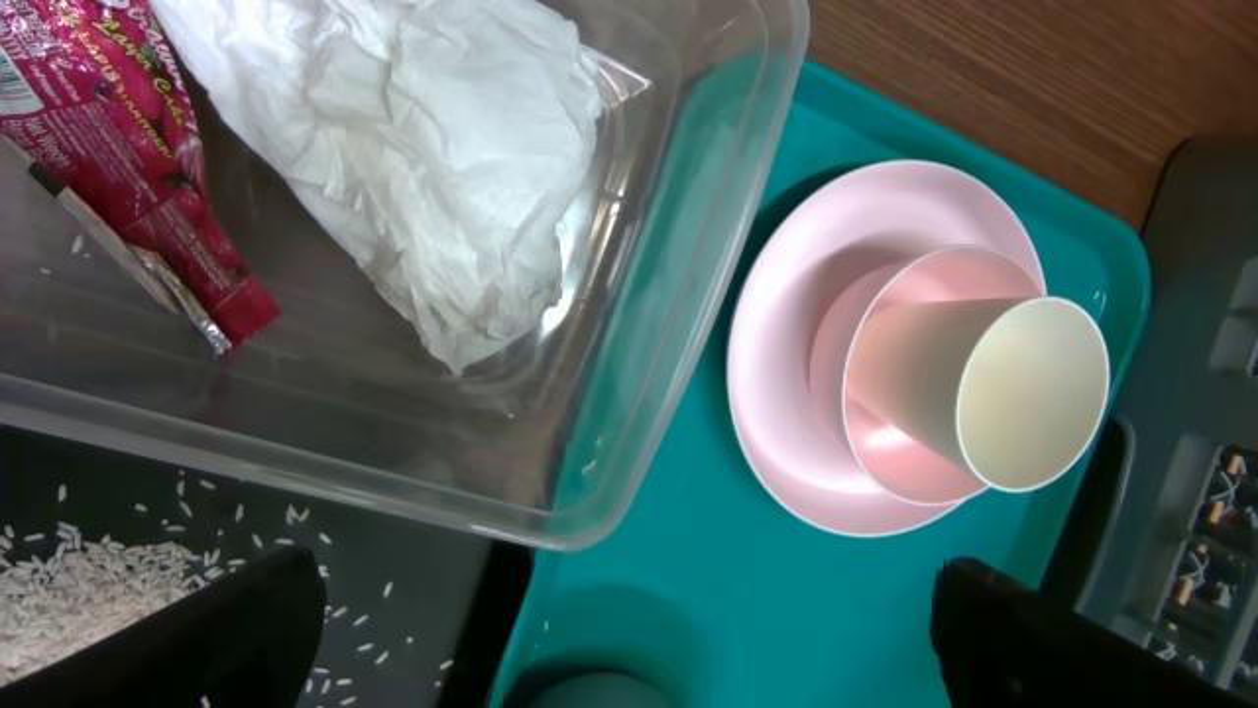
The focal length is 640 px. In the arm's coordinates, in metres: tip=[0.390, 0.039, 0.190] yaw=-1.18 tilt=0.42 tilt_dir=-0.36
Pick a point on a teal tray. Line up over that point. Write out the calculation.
Teal tray: at (757, 610)
Going straight down, the gripper lands at: (500, 368)
Error right in the image ~ 0.132 m
Error up in the image ~ -0.138 m
Image right, in the arm's axes = (cos(yaw), sin(yaw)) = (cos(-1.18), sin(-1.18)) = (0.381, -0.925)
Image up, in the arm's axes = (-sin(yaw), cos(yaw)) = (0.925, 0.381)
Move = error right * image right + error up * image up = 0.132 * (0.381, -0.925) + (-0.138) * (0.925, 0.381) = (-0.077, -0.175) m
Goal = tip + move = (0.390, 0.039) + (-0.077, -0.175) = (0.313, -0.136) m
Distance to move = sqrt((-0.077)**2 + (-0.175)**2) = 0.191 m
Lined up before moving (within 0.02 m)? 0.191 >= 0.02, so no
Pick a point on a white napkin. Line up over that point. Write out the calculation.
White napkin: at (417, 105)
Going straight down, the gripper lands at: (500, 368)
Error right in the image ~ -0.029 m
Error up in the image ~ 0.100 m
Image right, in the arm's axes = (cos(yaw), sin(yaw)) = (cos(-1.18), sin(-1.18)) = (0.381, -0.925)
Image up, in the arm's axes = (-sin(yaw), cos(yaw)) = (0.925, 0.381)
Move = error right * image right + error up * image up = -0.029 * (0.381, -0.925) + 0.100 * (0.925, 0.381) = (0.081, 0.065) m
Goal = tip + move = (0.390, 0.039) + (0.081, 0.065) = (0.471, 0.104) m
Distance to move = sqrt(0.081**2 + 0.065**2) = 0.104 m
Lined up before moving (within 0.02 m)? 0.104 >= 0.02, so no
